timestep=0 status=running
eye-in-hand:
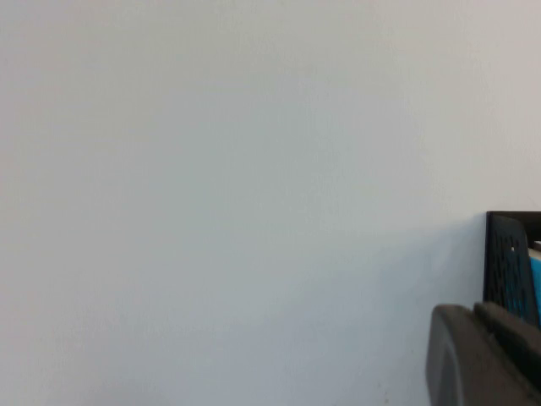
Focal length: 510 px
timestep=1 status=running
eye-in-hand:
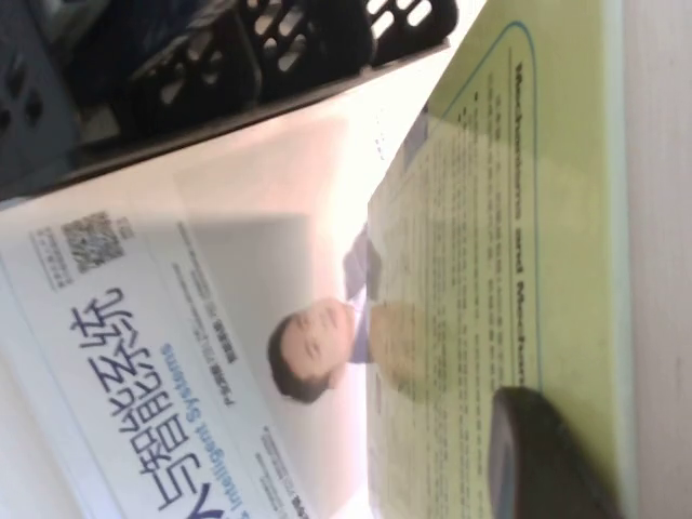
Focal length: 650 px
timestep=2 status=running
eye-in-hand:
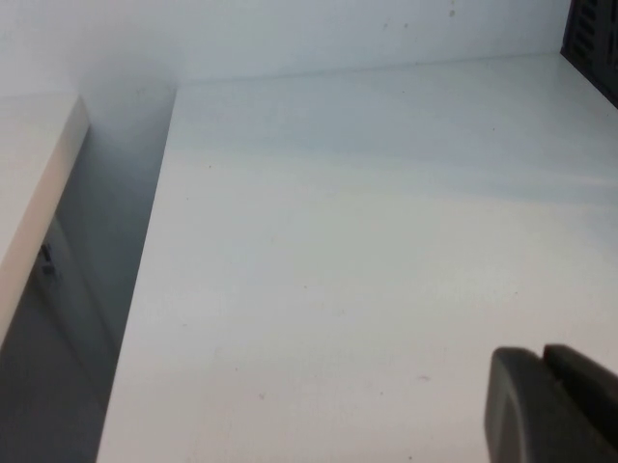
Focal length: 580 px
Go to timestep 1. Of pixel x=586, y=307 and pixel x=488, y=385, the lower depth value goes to pixel x=586, y=307.
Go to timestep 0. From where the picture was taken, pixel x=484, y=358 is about 3.3 in away.
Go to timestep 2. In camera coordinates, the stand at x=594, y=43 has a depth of 20.7 in.
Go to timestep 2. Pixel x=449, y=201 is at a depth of 16.7 in.
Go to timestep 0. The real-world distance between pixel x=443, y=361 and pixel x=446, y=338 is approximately 0.3 in.
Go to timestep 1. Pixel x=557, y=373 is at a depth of 4.0 in.
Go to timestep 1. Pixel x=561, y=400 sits 3.9 in from the camera.
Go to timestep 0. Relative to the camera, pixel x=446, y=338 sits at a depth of 3.9 in.
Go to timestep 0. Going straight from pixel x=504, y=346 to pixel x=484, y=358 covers 0.4 in.
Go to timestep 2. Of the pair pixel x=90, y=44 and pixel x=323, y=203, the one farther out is pixel x=90, y=44.
